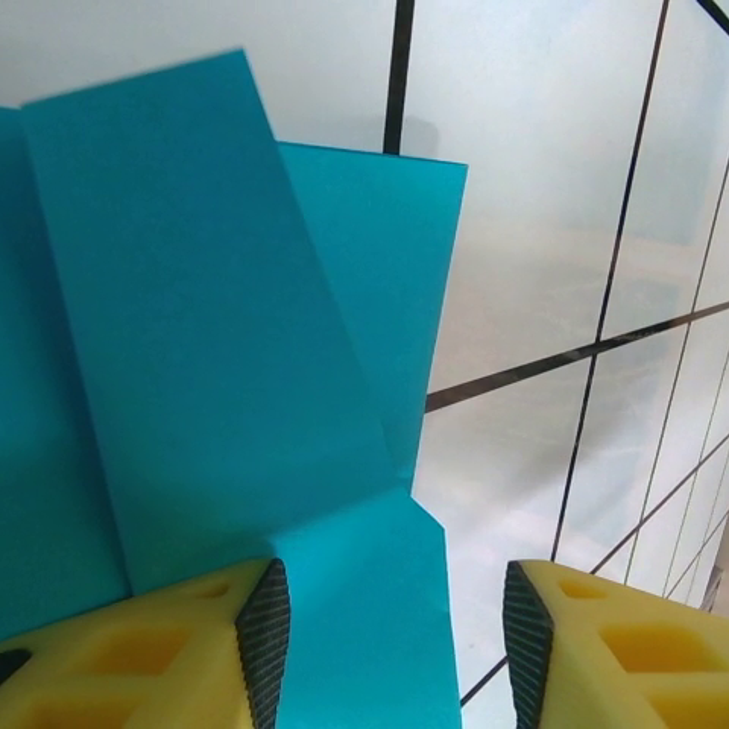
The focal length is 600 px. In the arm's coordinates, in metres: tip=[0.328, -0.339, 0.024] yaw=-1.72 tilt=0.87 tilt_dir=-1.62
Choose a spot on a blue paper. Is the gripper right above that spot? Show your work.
Blue paper: at (9, 532)
Where the gripper would land: (350, 560)
Error right in the image: about -0.043 m
Error up in the image: about 0.027 m
Image right, in the arm's axes = (cos(yaw), sin(yaw)) = (cos(-1.72), sin(-1.72)) = (-0.149, -0.989)
Image up, in the arm's axes = (-sin(yaw), cos(yaw)) = (0.989, -0.149)
Move = error right * image right + error up * image up = -0.043 * (-0.149, -0.989) + 0.027 * (0.989, -0.149) = (0.033, 0.039) m
Goal = tip + move = (0.328, -0.339) + (0.033, 0.039) = (0.361, -0.300) m
Length of the move = sqrt(0.033^2 + 0.039^2) = 0.051 m
Lined up (within 0.02 m)? 0.051 >= 0.02, so no
